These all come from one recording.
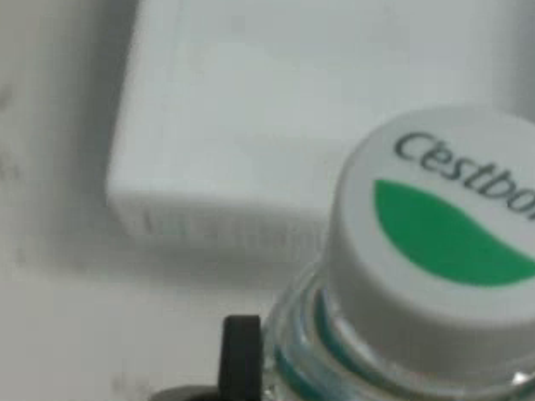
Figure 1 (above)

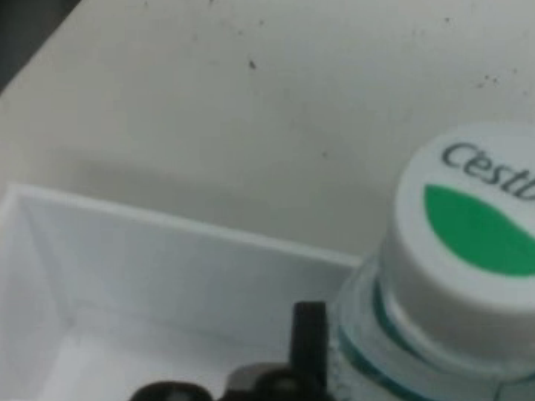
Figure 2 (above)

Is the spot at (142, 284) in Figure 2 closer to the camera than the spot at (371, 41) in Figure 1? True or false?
True.
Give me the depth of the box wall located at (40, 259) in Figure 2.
~28.3 centimetres.
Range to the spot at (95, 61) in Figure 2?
~39.2 centimetres.
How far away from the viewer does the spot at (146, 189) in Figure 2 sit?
~35.7 centimetres.
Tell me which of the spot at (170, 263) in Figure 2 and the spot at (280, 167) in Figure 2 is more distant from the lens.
The spot at (280, 167) in Figure 2.
